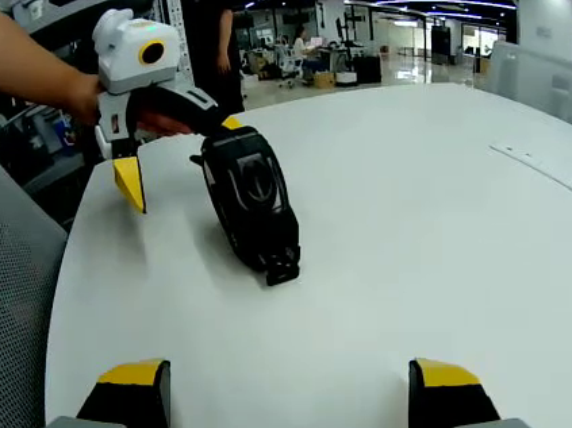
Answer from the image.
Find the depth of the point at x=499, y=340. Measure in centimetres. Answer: approx. 12.3 cm
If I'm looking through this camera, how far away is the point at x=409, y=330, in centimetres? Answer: approx. 14.4 cm
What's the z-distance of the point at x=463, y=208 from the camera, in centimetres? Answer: approx. 23.3 cm
